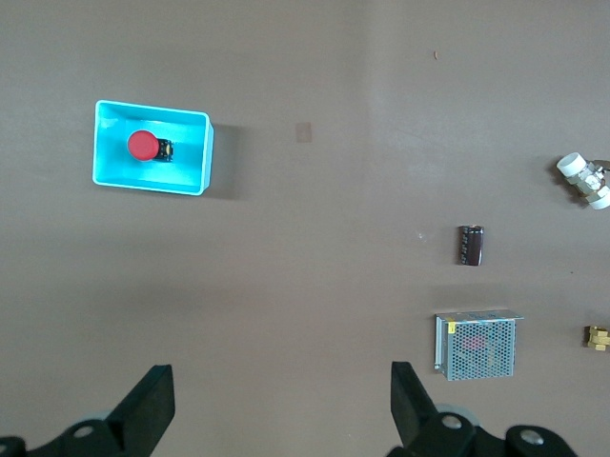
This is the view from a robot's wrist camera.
Q1. Please determine how far apart pixel (174, 284) and pixel (385, 273) are. Measure in millimeters. Tell me briefly.
A1. Somewhere around 334 mm.

Q2. How far off is pixel (231, 140) from pixel (572, 199) in millimeters? Tell me briefly.
A2. Best guess: 557 mm.

Q3. Given 1000 mm, is pixel (174, 284) nearer the camera than that? (yes/no)
A3. yes

Q4. Compute the depth of pixel (348, 91) in camera coordinates. Measure in millimeters. Tell me briefly.
A4. Its depth is about 556 mm.

Q5. what is distance of pixel (132, 175) to the camera
Measure in millimeters. Tell me briefly.
A5. I'd estimate 550 mm.

